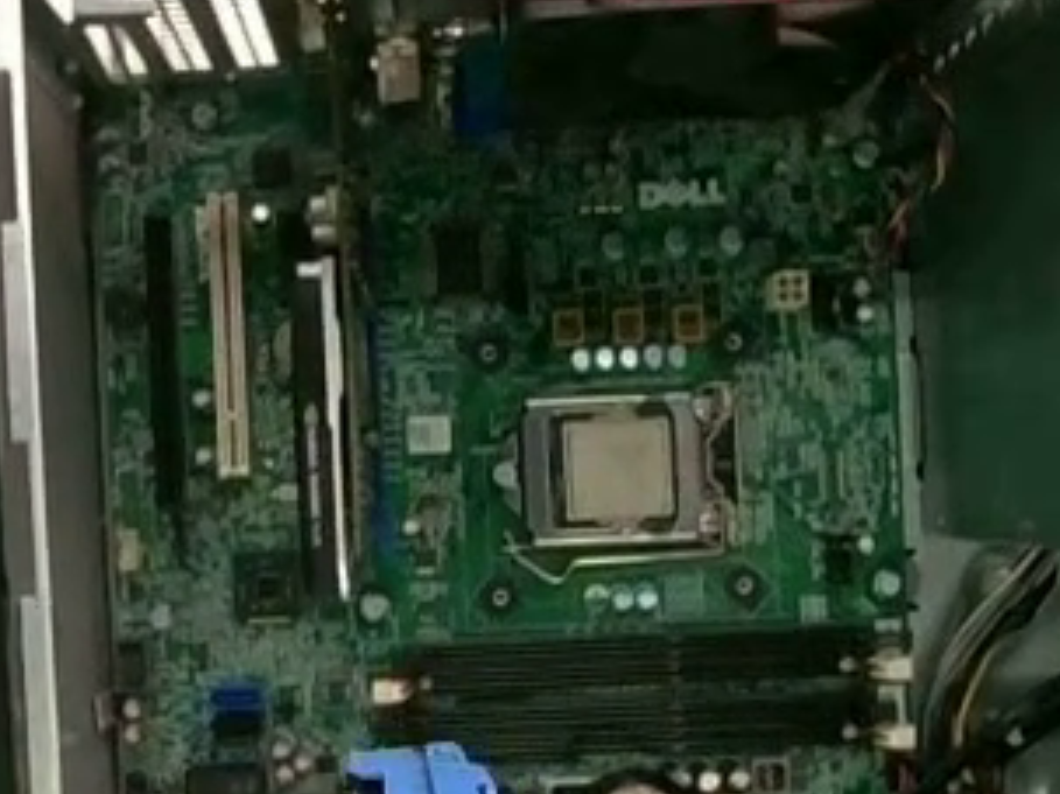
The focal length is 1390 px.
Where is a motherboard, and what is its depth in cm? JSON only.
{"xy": [505, 424], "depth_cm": 43.0}
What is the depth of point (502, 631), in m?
0.43
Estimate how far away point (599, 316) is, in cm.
42.8
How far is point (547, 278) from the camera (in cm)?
43.0
